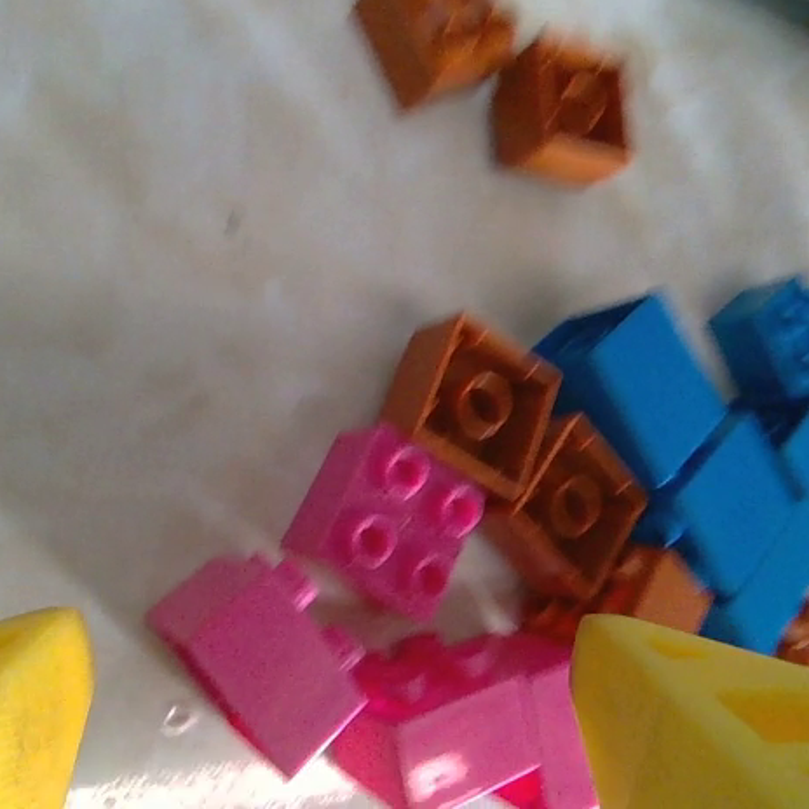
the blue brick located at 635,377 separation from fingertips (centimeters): 11.0
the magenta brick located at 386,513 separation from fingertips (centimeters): 5.2
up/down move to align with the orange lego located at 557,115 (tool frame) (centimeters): 5.9 up
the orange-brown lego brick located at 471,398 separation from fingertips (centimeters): 8.2
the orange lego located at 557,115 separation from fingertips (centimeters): 15.1
